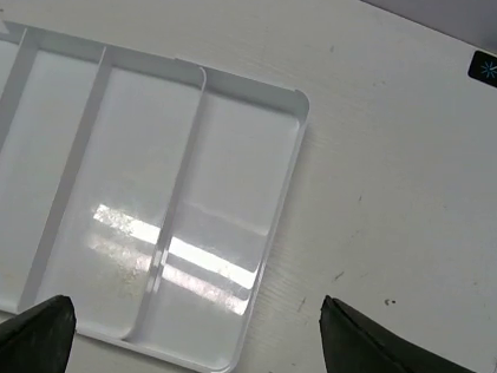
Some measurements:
**From the jaws, how far left or right is the white tray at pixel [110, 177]? Answer in centimetres.**
Maybe 9.8 cm left.

**How far does the TCP still need to travel forward to reach the level of the white tray? Answer in centimetres.**
Approx. 25.8 cm.

